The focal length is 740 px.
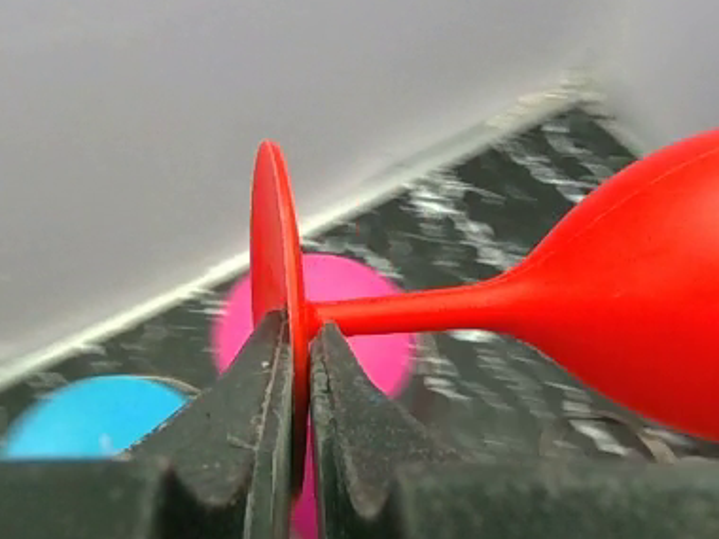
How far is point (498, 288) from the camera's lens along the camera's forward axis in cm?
16.3

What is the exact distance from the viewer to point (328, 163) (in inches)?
29.06

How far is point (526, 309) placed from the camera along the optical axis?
16.1 cm

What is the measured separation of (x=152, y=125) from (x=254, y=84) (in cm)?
9.2

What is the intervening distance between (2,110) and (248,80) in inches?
7.67

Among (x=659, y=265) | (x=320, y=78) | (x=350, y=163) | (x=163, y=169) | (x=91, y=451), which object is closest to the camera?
(x=659, y=265)

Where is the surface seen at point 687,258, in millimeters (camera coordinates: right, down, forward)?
(66, -2, 154)

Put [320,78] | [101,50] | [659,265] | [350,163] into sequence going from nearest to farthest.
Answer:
[659,265]
[101,50]
[320,78]
[350,163]

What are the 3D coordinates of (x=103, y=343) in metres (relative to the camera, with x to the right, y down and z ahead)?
(-0.227, 0.065, 0.647)

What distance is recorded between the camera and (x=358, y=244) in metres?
0.739

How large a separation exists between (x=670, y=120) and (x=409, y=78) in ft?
1.096

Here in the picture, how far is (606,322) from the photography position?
158 millimetres

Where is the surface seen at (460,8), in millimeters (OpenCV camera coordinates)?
(95, -247, 698)

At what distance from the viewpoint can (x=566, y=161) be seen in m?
0.833

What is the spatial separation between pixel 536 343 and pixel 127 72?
0.431 meters

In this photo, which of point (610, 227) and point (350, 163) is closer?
point (610, 227)

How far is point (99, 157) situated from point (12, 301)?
0.490 feet

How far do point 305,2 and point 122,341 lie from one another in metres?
0.330

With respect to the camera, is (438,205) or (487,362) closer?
(487,362)

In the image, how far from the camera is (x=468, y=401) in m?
0.656

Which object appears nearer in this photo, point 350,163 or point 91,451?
point 91,451

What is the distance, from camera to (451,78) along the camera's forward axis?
77.4 cm

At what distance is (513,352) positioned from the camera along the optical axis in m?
0.689
